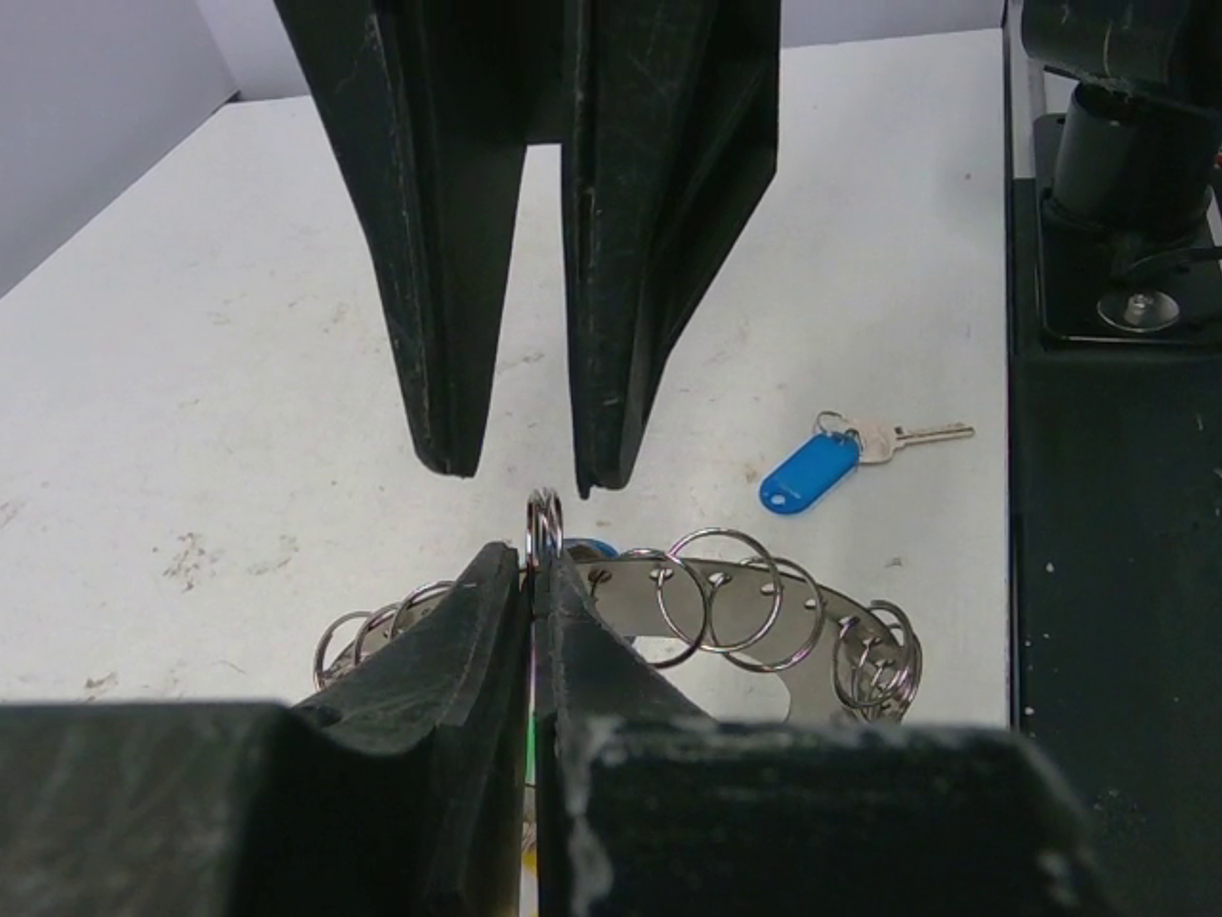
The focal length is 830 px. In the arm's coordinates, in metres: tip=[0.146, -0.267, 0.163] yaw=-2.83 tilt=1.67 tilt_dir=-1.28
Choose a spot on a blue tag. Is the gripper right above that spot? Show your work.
Blue tag: pixel (823, 459)
Going straight down, the gripper lands at: (648, 865)
Offset right in the image ≈ 0.085 m
Offset up in the image ≈ 0.152 m
Image right, in the arm's axes = (cos(yaw), sin(yaw)) = (cos(-2.83), sin(-2.83)) = (-0.952, -0.307)
Image up, in the arm's axes = (-sin(yaw), cos(yaw)) = (0.307, -0.952)
Move = offset right × image right + offset up × image up = 0.085 × (-0.952, -0.307) + 0.152 × (0.307, -0.952) = (-0.034, -0.171) m
Goal = tip + move = (0.146, -0.267) + (-0.034, -0.171) = (0.112, -0.438) m
Length of the move = √((-0.034)² + (-0.171)²) = 0.174 m
Lined up (within 0.02 m)? 0.174 ≥ 0.02, so no
